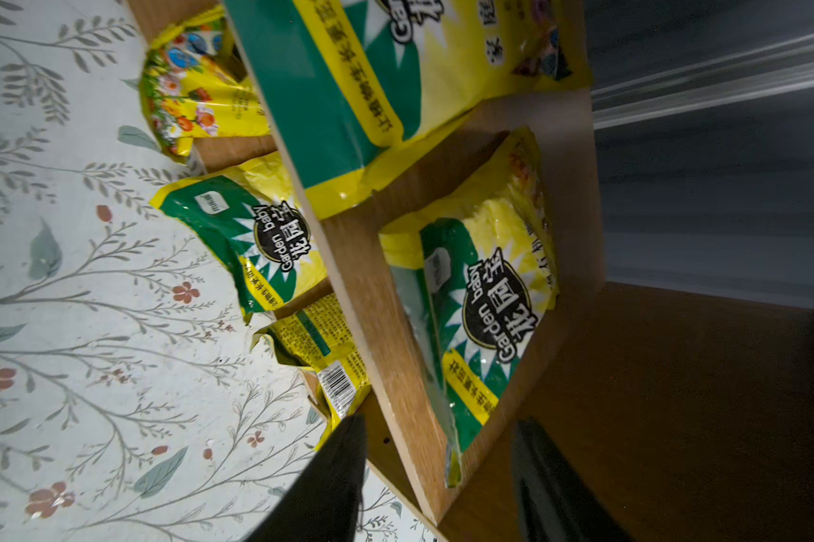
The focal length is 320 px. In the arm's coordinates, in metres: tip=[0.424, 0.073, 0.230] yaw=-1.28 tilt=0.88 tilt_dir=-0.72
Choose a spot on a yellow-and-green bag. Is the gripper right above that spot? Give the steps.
Yellow-and-green bag: at (236, 205)
Where the gripper would land: (242, 309)
Offset right in the picture: about -0.014 m
Offset up in the picture: about 0.072 m
Picture right, in the arm's axes = (cos(yaw), sin(yaw)) = (cos(-1.28), sin(-1.28)) = (0.287, -0.958)
Picture up, in the arm's axes = (-sin(yaw), cos(yaw)) = (0.958, 0.287)
Move = offset right * picture right + offset up * picture up = -0.014 * (0.287, -0.958) + 0.072 * (0.958, 0.287) = (0.065, 0.034) m
New position = tip + move = (0.424, 0.073) + (0.065, 0.034) = (0.489, 0.107) m
Length of the move = sqrt(0.065^2 + 0.034^2) = 0.073 m
Lined up (within 0.02 m)? 0.073 >= 0.02, so no
